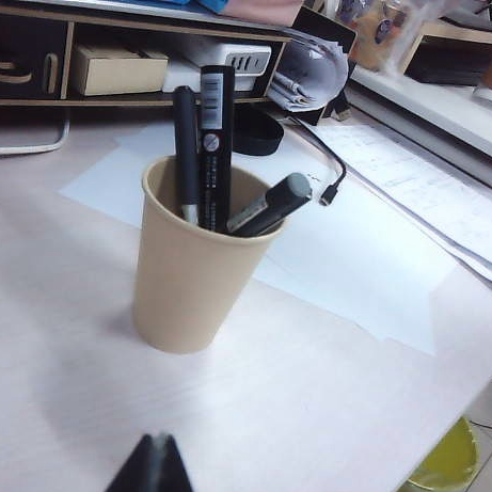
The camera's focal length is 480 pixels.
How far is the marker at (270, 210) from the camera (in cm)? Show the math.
Actual span ≈ 1.3 cm
Edges: (260, 196), (278, 221)
Apparent span = √((278 - 260)² + (221 - 196)²) = 31 px
Distance = focal length · actual span / apparent span = 480 · 1.3 / 31 = 20.1 cm
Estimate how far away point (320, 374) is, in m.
0.294
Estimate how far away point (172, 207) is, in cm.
25.6
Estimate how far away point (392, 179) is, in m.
0.571
